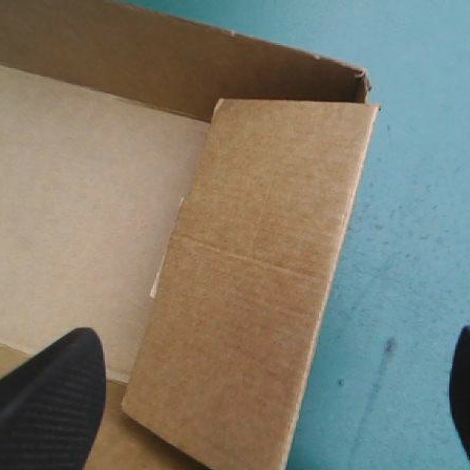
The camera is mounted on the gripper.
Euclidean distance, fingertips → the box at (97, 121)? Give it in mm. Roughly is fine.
Approx. 281 mm

